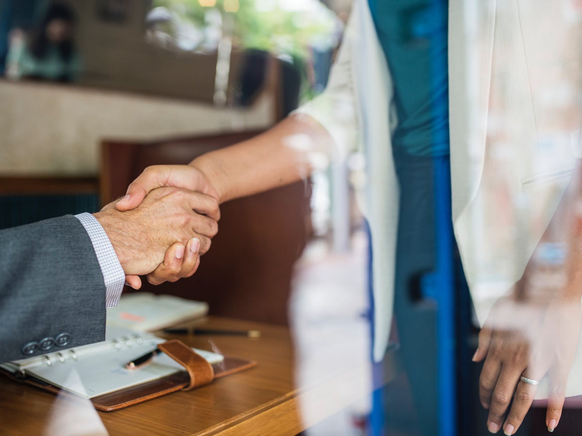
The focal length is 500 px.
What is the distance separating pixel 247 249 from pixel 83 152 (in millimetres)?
758

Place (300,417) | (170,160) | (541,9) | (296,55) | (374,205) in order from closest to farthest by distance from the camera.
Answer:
(541,9) < (300,417) < (374,205) < (170,160) < (296,55)

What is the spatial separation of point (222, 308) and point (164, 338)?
291mm

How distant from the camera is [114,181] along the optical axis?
4.28 feet

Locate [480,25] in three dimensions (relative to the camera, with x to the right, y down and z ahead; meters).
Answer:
(0.22, -0.23, 0.59)

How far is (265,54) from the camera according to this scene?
1.80m

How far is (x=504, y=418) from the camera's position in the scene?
22.8 inches

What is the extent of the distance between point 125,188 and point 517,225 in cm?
53

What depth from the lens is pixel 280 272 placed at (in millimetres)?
1019

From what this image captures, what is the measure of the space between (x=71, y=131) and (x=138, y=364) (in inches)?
40.2

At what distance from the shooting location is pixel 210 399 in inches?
24.2

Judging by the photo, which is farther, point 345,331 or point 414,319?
point 345,331

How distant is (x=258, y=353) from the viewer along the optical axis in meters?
0.81

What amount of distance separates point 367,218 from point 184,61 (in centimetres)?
122

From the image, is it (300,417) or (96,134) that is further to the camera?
(96,134)

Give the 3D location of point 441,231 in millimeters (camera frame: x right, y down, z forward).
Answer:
(203, 18, 674)

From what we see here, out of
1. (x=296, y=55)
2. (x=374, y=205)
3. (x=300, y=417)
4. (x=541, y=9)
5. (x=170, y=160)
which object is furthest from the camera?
(x=296, y=55)

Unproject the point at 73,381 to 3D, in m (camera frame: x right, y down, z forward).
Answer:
(-0.28, 0.21, 0.64)

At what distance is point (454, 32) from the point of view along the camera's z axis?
64 centimetres

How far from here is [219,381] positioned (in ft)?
2.22

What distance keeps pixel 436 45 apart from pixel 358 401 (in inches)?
20.6

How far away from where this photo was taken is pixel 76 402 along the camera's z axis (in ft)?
1.94

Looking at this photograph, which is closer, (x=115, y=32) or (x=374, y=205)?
(x=374, y=205)
